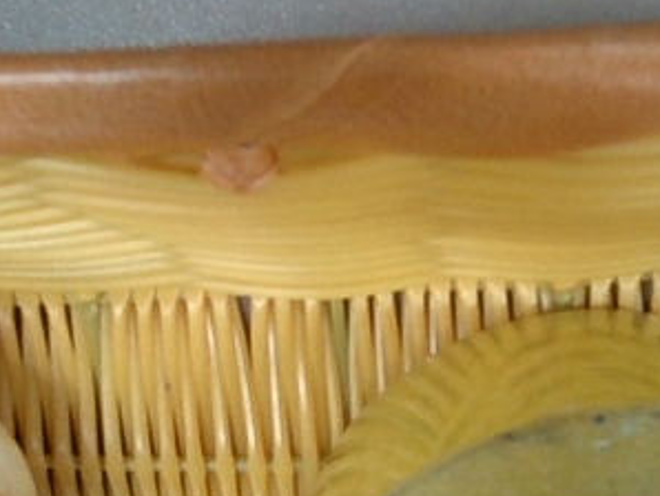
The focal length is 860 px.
<question>Distance from pixel column 284, row 395 to pixel column 570, row 94? I need it in centimetres. Answer in JSON.</question>
<answer>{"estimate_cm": 9.1}</answer>
<question>Range to pixel column 588, row 246? I need it in centimetres. Answer in JSON.</question>
<answer>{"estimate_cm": 13.1}</answer>
<question>Estimate how far from the lens pixel column 284, row 395 is. I need it in centimetres. Answer in JSON.</question>
<answer>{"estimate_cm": 16.2}</answer>
